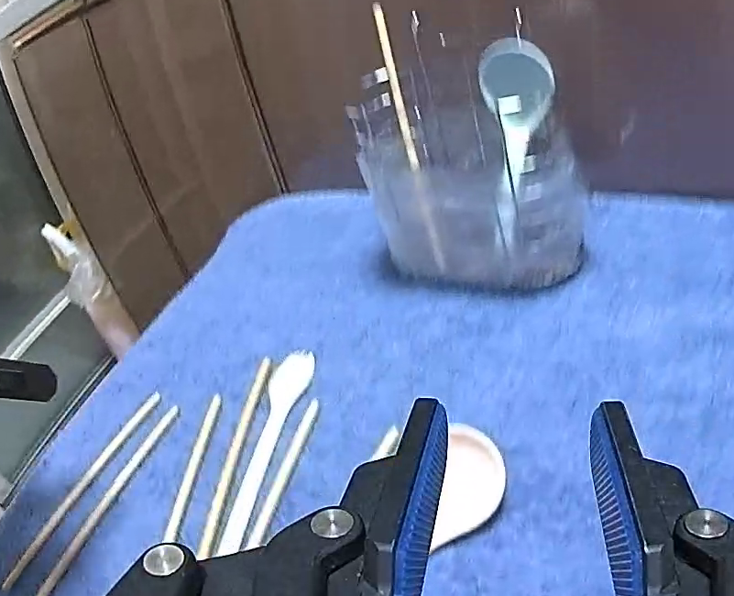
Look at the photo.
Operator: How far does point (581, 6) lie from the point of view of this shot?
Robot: 13.3in
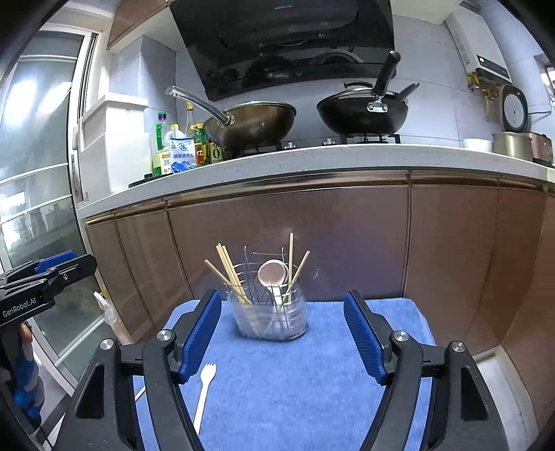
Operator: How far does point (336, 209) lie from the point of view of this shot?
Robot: 16.1in
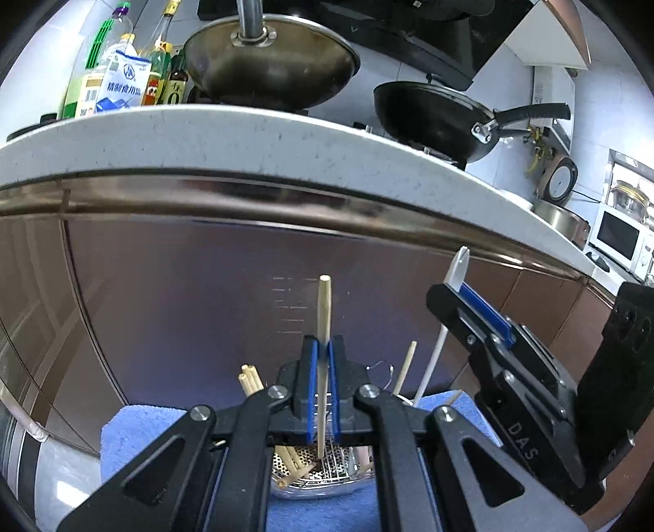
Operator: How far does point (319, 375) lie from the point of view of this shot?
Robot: 4.6in
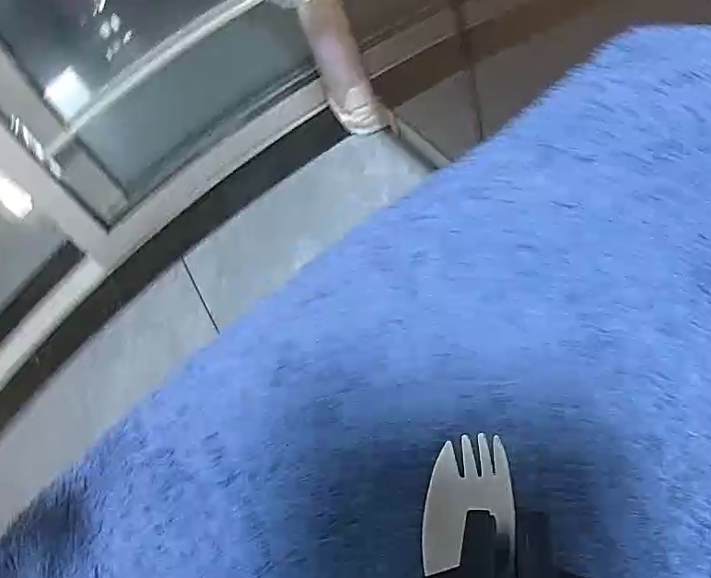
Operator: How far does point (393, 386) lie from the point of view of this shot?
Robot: 5.7in
